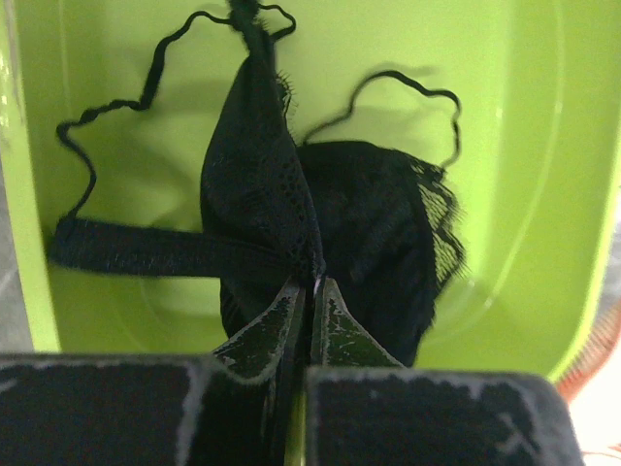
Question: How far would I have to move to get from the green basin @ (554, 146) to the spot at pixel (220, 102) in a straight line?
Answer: ~0.199 meters

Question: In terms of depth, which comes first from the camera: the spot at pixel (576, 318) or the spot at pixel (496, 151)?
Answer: The spot at pixel (576, 318)

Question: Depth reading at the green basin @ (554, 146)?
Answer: ~0.247 meters

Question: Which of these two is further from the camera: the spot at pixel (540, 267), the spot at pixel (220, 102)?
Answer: The spot at pixel (540, 267)

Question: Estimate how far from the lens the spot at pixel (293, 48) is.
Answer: ~0.232 meters

